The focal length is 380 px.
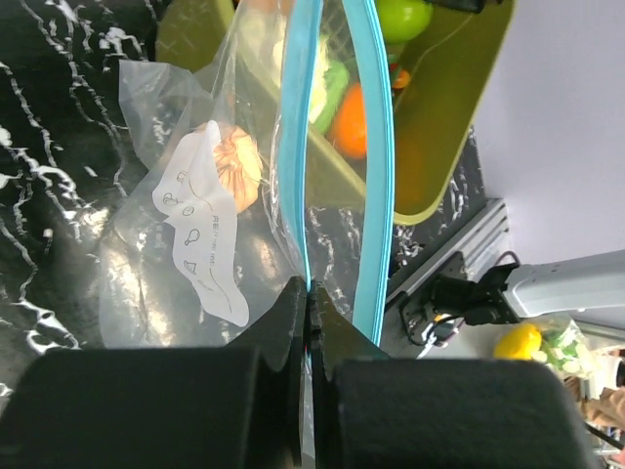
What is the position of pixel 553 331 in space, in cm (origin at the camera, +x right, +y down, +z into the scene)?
(48.6, 19.0, 76.6)

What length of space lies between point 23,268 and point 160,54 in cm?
21.1

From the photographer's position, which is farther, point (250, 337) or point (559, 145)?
point (559, 145)

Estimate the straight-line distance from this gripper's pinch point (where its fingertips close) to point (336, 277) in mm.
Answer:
338

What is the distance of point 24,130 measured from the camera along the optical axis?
28.6cm

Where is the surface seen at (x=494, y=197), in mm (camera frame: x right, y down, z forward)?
(401, -89, 840)

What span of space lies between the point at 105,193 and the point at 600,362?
935 millimetres

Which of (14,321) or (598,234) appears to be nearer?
(14,321)

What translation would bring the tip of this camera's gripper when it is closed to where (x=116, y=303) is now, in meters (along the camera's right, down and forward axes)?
(-0.173, 0.039, 0.186)

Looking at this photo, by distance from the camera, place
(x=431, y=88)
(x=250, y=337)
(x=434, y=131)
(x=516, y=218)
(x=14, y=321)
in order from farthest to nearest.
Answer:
1. (x=516, y=218)
2. (x=431, y=88)
3. (x=434, y=131)
4. (x=14, y=321)
5. (x=250, y=337)

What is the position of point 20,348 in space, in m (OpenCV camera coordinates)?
(-0.227, 0.086, 0.292)

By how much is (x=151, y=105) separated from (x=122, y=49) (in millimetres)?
51

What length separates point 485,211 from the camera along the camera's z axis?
79.4 cm

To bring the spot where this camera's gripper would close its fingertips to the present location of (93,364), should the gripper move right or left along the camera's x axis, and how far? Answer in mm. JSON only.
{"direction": "left", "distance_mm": 18}

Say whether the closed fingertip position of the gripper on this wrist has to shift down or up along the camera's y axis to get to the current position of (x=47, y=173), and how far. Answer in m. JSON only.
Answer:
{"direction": "up", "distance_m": 0.070}

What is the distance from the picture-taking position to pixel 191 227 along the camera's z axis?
23.8 centimetres

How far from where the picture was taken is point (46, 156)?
0.971 feet

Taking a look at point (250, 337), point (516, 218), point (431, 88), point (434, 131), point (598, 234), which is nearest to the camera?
point (250, 337)

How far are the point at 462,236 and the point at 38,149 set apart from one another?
66.0 cm

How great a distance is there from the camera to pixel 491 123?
0.765 metres

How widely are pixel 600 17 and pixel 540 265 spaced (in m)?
0.403

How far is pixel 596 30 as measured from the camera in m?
0.592

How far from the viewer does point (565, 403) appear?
0.107 feet

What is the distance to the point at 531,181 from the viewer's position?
2.529 ft

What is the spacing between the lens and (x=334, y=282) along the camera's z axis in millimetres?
486

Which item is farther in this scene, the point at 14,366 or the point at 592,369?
the point at 592,369

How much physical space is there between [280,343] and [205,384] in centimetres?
5.3
